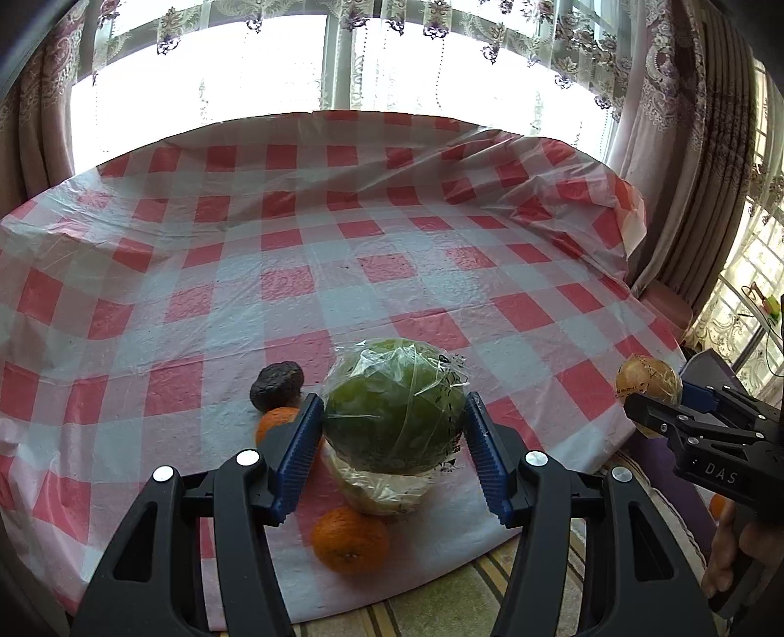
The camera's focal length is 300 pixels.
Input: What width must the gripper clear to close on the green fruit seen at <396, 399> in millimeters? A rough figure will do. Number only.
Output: 50
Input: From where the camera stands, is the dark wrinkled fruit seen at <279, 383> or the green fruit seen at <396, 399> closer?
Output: green fruit
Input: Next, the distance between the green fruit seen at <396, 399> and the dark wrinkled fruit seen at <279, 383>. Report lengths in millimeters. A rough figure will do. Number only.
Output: 108
